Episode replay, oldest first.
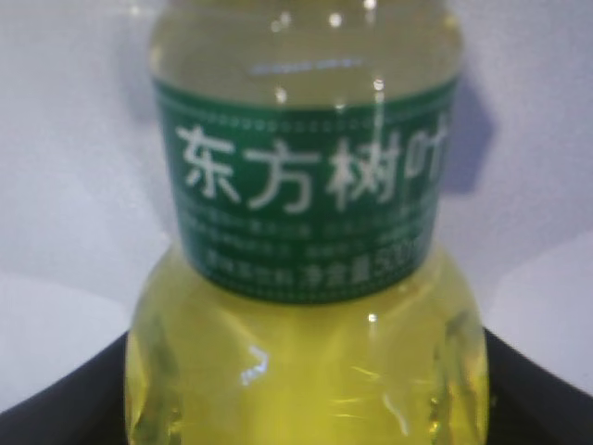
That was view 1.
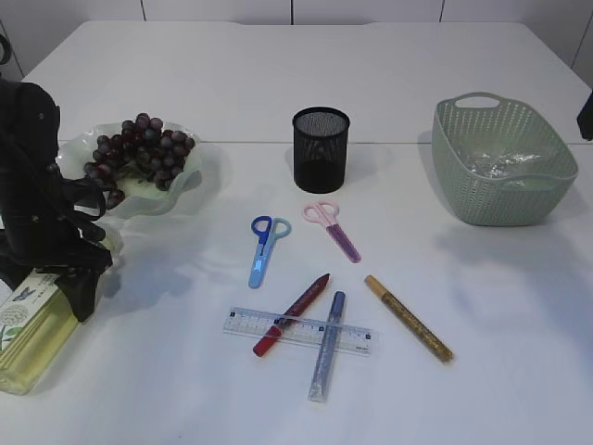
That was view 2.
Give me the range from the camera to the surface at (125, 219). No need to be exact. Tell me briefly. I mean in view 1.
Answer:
Looks like 0.11 m.
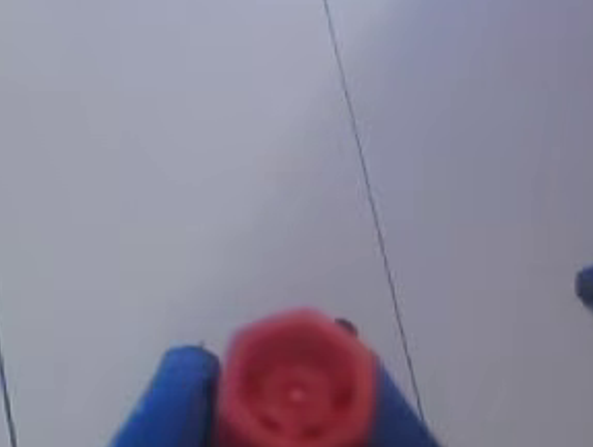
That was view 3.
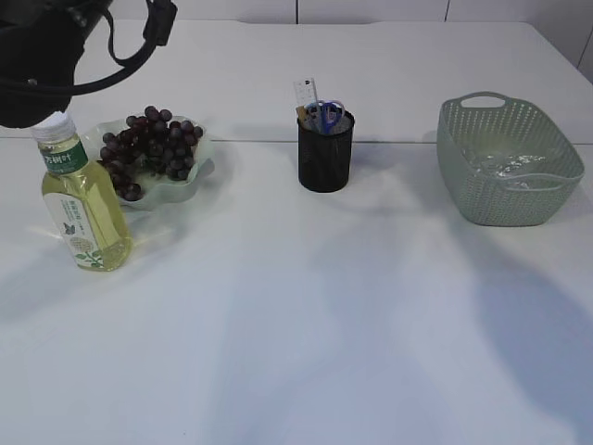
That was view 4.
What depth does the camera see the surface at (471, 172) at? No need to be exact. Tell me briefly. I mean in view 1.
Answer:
0.11 m.
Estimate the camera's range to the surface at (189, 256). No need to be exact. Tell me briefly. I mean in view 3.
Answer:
Roughly 0.95 m from the viewpoint.
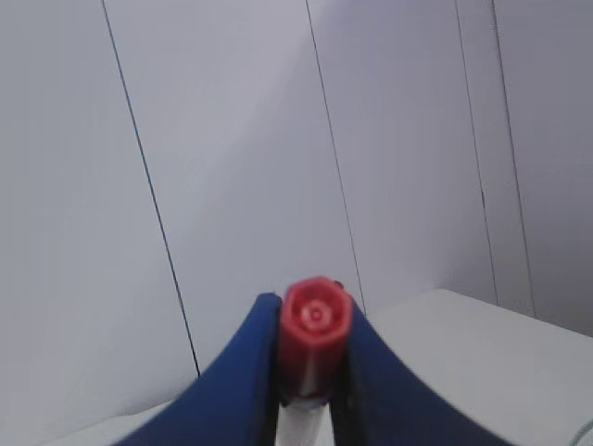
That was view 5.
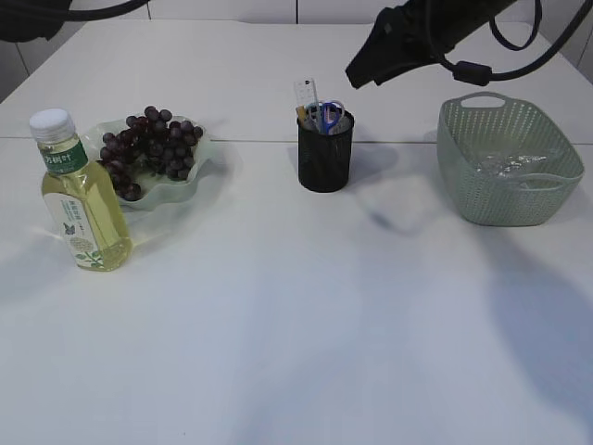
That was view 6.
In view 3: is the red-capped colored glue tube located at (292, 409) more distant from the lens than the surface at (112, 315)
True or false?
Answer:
False
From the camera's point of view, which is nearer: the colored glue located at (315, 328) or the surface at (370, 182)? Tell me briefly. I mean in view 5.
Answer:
Pretty sure it's the colored glue located at (315, 328).
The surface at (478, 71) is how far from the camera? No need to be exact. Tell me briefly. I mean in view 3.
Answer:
It's about 1.13 m away.
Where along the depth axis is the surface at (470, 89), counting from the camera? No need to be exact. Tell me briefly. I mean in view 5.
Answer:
1.12 m.
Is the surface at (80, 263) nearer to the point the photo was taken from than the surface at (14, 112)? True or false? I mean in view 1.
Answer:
False
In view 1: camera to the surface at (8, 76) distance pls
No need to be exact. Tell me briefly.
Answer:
Approximately 0.09 m.
